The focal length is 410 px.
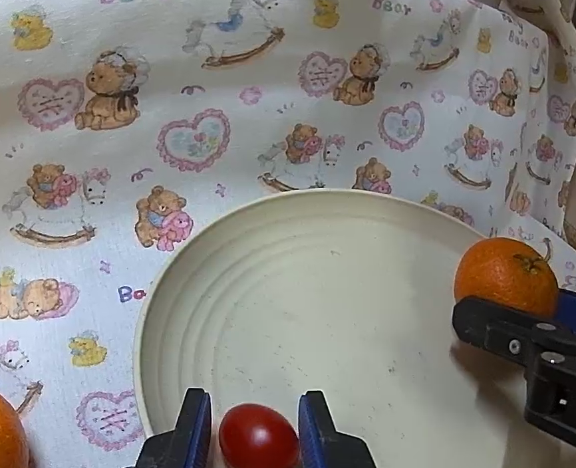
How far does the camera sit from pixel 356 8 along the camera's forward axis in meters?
0.187

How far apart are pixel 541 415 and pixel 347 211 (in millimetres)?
153

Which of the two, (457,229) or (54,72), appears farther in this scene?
(457,229)

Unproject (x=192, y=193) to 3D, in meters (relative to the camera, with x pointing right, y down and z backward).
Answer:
(-0.049, -0.022, -0.208)

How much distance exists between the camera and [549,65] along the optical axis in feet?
0.946

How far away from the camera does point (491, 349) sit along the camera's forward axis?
0.132m

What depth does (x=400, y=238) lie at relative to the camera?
220 mm

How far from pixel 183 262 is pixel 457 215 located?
0.656ft

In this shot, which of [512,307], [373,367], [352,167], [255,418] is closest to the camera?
[255,418]

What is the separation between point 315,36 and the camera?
187 millimetres

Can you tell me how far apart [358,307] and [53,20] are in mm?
180

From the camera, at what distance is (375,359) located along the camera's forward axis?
0.531 feet

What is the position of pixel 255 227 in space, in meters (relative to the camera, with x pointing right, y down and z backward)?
(-0.016, -0.003, -0.199)

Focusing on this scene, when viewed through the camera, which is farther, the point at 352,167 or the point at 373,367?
the point at 352,167

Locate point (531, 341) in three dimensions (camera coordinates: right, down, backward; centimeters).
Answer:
(8.0, 3.1, -11.2)

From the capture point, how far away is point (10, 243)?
0.547ft

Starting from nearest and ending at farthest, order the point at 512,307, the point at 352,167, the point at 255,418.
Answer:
the point at 255,418 < the point at 512,307 < the point at 352,167

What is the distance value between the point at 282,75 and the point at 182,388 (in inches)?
5.93

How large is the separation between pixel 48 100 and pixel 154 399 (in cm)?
12.8

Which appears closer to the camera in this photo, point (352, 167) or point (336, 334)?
point (336, 334)

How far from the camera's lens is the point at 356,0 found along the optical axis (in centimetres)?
18.3

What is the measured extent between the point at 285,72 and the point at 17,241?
6.12 inches

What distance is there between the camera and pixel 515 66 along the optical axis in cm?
25.5
